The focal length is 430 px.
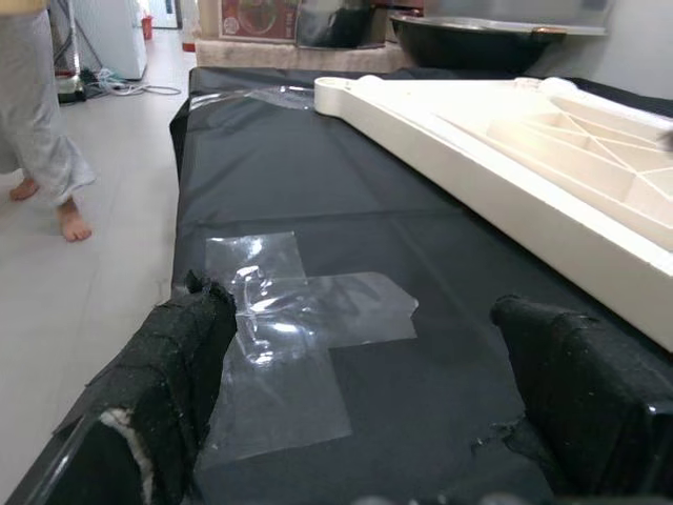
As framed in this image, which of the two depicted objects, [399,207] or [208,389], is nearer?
[208,389]

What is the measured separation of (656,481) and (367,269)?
0.574 feet

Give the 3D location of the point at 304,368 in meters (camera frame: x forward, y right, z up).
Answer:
(0.168, -0.015, -0.046)

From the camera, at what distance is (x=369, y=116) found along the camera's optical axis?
1.419 ft

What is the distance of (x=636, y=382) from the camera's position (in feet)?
0.207

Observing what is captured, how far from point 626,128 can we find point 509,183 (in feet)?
0.857

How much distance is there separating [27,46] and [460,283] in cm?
138.1

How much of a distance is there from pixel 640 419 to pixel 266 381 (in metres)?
0.126

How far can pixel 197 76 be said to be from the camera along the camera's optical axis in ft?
1.996

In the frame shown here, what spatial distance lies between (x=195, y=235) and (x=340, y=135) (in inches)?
8.75

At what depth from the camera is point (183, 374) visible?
7.3cm

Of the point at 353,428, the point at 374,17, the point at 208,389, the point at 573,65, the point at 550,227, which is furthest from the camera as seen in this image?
the point at 374,17

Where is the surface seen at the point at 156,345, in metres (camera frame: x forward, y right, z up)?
(0.071, -0.031, -0.016)

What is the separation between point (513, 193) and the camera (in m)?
0.281

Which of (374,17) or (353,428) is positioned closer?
(353,428)

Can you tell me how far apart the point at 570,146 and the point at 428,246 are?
0.561ft

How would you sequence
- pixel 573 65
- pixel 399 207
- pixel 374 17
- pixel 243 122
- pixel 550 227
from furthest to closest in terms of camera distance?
pixel 374 17, pixel 573 65, pixel 243 122, pixel 399 207, pixel 550 227

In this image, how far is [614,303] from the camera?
221 mm

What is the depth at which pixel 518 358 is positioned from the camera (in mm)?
94

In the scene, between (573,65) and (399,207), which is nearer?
(399,207)

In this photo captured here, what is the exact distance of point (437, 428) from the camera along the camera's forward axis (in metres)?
0.153

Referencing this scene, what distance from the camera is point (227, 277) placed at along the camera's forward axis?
216mm

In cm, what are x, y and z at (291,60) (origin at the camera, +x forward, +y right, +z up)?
(95.3, -11.2, 42.7)
